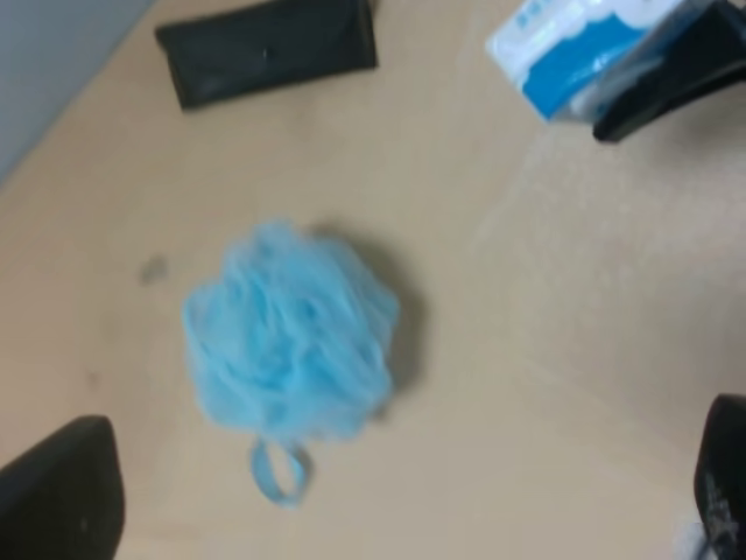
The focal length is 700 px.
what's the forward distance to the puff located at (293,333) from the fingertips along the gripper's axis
approximately 26.6 cm
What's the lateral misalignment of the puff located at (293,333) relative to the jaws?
5.2 cm left
